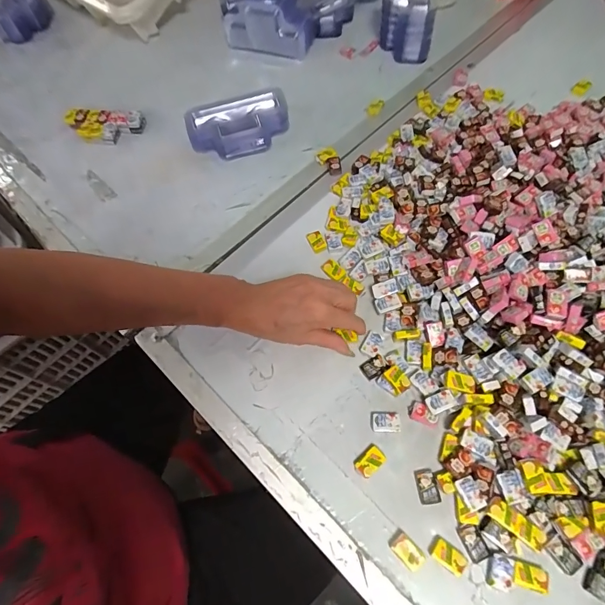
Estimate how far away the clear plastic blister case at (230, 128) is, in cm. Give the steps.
Opposite edges: (189, 139), (288, 114)
True size ≈ 14.2 cm
Size in the image = √((288 − 189)² + (139 − 114)²) = 102 px
Focal length ≈ 390 px
Depth = focal length × true size ÷ size in the image = 390 × 14.2 ÷ 102 = 54.3 cm
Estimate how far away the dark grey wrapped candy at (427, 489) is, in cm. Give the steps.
Opposite edges: (423, 468), (431, 504)
True size ≈ 3.3 cm
Size in the image = √((431 − 423)² + (504 − 468)²) = 37 px
Depth = focal length × true size ÷ size in the image = 390 × 3.3 ÷ 37 = 34.8 cm
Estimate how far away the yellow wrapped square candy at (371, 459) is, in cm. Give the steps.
Opposite edges: (358, 472), (381, 450)
True size ≈ 3.0 cm
Size in the image = √((381 − 358)² + (472 − 450)²) = 32 px
Depth = focal length × true size ÷ size in the image = 390 × 3.0 ÷ 32 = 36.6 cm
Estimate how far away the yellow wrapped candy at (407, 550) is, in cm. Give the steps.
Opposite edges: (392, 535), (421, 566)
True size ≈ 3.6 cm
Size in the image = √((421 − 392)² + (566 − 535)²) = 42 px
Depth = focal length × true size ÷ size in the image = 390 × 3.6 ÷ 42 = 33.4 cm
